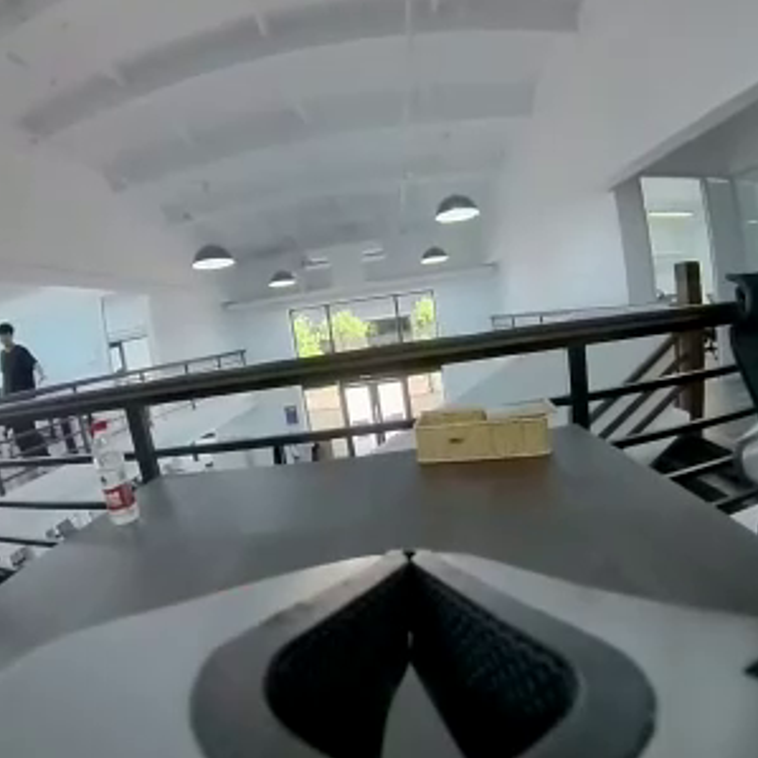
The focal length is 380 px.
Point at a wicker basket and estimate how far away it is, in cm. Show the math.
Location: (447, 432)
Edge pixels: (417, 436), (548, 433)
Size in pixels = sqrt((548 - 417)^2 + (436 - 433)^2) = 131 px
Actual size ≈ 29.9 cm
Depth = focal length * actual size / size in pixels = 380 * 29.9 / 131 = 86.7 cm
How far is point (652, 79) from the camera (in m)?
2.29
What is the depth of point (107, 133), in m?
3.19
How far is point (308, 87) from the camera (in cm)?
343.0
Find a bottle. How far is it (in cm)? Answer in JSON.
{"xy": [110, 465], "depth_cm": 68.4}
